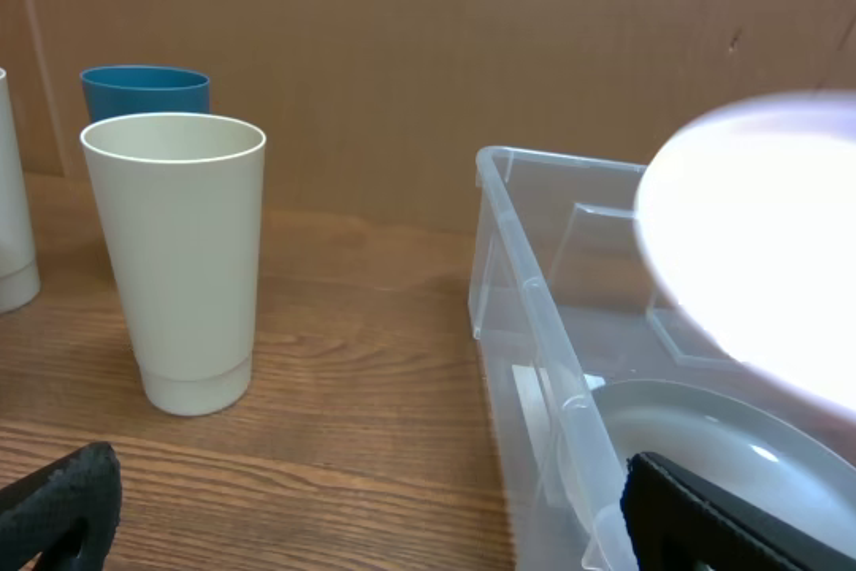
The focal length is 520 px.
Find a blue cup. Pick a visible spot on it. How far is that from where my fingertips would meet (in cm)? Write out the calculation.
Where the fingertips would meet: pixel (371, 469), depth ≈ 9.5 cm
Blue cup: pixel (126, 100), depth ≈ 34.6 cm
Forward = object depth − fingertip depth = 34.6 − 9.5 = 25.1 cm
Right of the fingertips ≈ -16.9 cm
Down from the fingertips ≈ -16.0 cm
Total distance = √(forward² + right² + down²) = √(25.1² + (-16.9)² + (-16.0)²) = 34.2 cm
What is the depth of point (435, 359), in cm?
39.8
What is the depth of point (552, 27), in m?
0.50
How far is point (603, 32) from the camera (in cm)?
49.5
